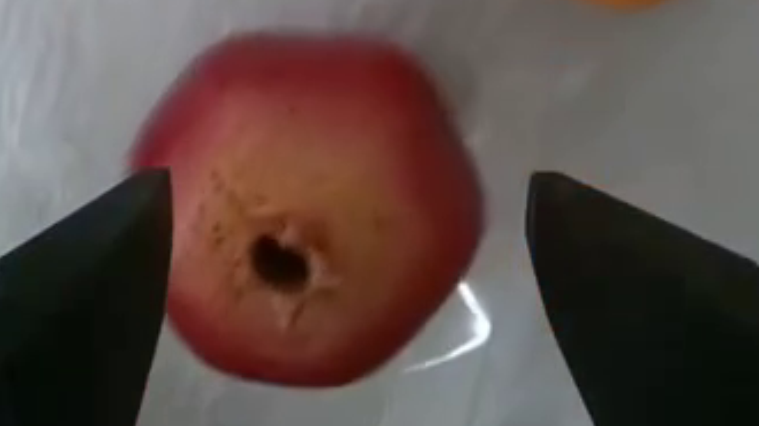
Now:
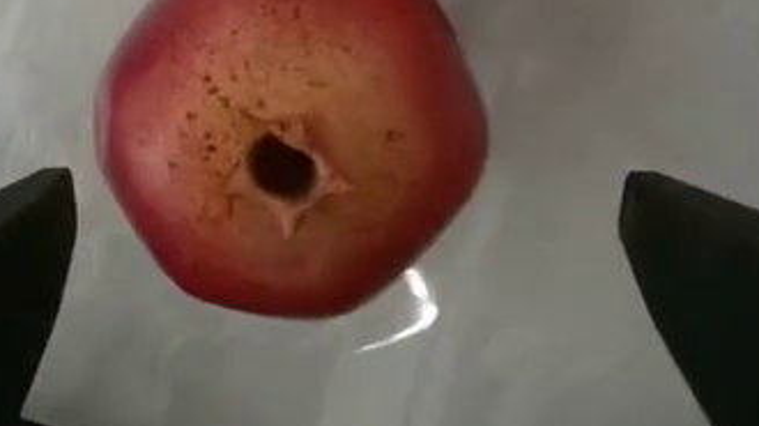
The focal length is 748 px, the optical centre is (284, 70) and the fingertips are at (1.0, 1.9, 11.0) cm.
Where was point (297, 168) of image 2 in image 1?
[293, 265]
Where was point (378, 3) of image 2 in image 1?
[371, 101]
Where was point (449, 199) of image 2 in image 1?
[446, 275]
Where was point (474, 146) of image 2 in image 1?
[470, 224]
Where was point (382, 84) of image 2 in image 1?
[375, 176]
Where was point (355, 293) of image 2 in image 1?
[362, 365]
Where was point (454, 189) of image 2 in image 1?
[450, 266]
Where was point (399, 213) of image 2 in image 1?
[395, 294]
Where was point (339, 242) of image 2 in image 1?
[339, 323]
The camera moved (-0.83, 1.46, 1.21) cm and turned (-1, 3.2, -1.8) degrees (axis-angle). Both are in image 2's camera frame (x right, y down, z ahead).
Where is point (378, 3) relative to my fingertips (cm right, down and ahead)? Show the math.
Same point in image 1: (371, 101)
Lens distortion: small
With the camera's turn undone = (371, 101) rotated by (1, -3.2, 1.8) degrees = (328, 90)
Disparity in y = 90 - 3 = 87 px
Pixels from centre = 90 - 70 = 20 px
Depth = (focal length · move down - pixels from centre · move ahead) / disparity = (748 · 1.46 - 20 · 1.21) / 87 = (1092.08 - 24.2) / 87 = 1067.88 / 87 = 12.3 cm
Right of the camera = (x - centre x) · depth / focal length = (378 - 284) · 12.3 / 748 = 1.5 cm
Down from the camera = (y - centre y) · depth / focal length = (3 - 70) · 12.3 / 748 = -1.1 cm
Offset = (right, down, depth) - fingertips = (1.5, -1.1, 12.3) - (1.0, 1.9, 11.0) = (0.5, -3.0, 1.3) cm
Would the fingertips close on that exact spot? no
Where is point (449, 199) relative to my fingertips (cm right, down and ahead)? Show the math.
Same point in image 1: (446, 275)
Lens distortion: small
With the camera's turn undone = (446, 275) rotated by (1, -3.2, 1.8) degrees = (396, 263)
Disparity in y = 263 - 199 = 64 px
Pixels from centre = 263 - 70 = 193 px
Depth = (focal length · move down - pixels from centre · move ahead) / disparity = (748 · 1.46 - 193 · 1.21) / 64 = (1092.08 - 233.53) / 64 = 858.55 / 64 = 13.4 cm
Right of the camera = (x - centre x) · depth / focal length = (449 - 284) · 13.4 / 748 = 3.0 cm
Down from the camera = (y - centre y) · depth / focal length = (199 - 70) · 13.4 / 748 = 2.3 cm
Offset = (right, down, depth) - fingertips = (3.0, 2.3, 13.4) - (1.0, 1.9, 11.0) = (2.0, 0.4, 2.4) cm
Would the fingertips close on that exact spot? no
